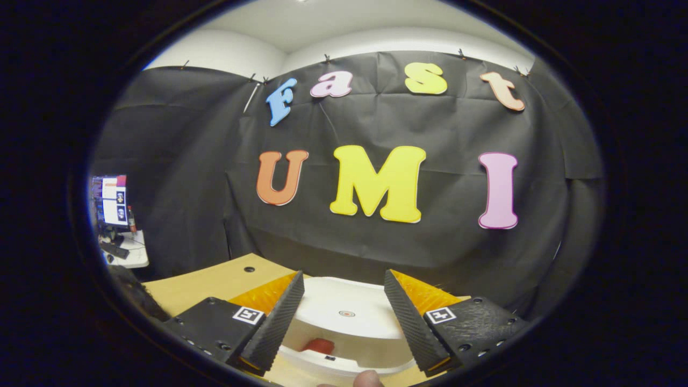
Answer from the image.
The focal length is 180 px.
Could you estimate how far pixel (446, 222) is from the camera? 513 mm
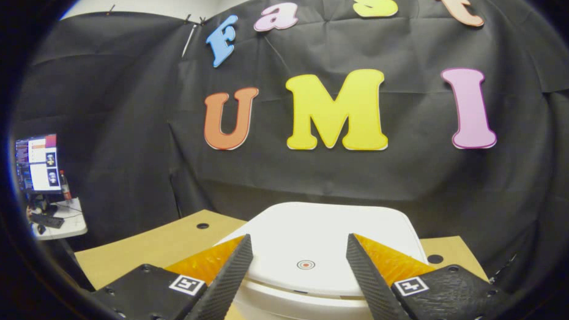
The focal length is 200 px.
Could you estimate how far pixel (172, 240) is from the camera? 598 mm
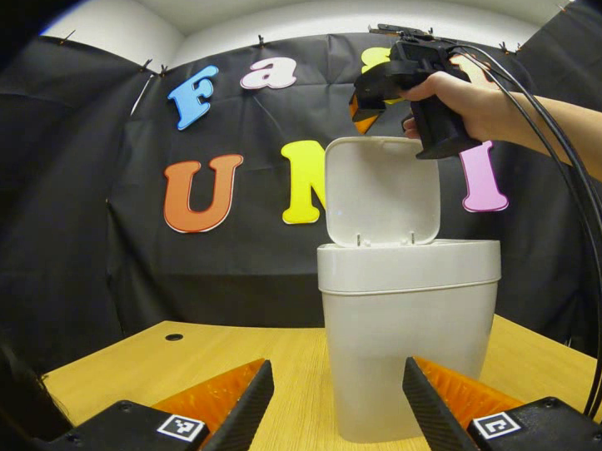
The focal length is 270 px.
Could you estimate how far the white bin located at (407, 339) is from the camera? 200 mm
